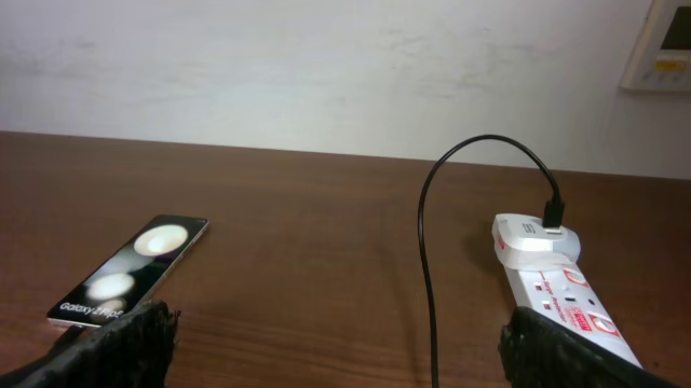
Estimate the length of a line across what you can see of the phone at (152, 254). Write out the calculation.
Physical span ≈ 16.2 cm
Opposite edges: (75, 324), (195, 217)
Span in pixels = √((195 − 75)² + (324 − 217)²) = 161 px
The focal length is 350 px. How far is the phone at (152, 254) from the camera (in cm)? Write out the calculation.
Distance from the camera = focal length × physical span / span in pixels = 350 × 16.2 / 161 = 35.2 cm
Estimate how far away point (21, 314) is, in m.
0.31
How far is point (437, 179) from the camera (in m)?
0.55
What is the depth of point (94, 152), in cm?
62.4
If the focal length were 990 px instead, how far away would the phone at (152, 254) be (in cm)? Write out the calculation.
Distance from the camera = focal length × physical span / span in pixels = 990 × 16.2 / 161 = 99.6 cm
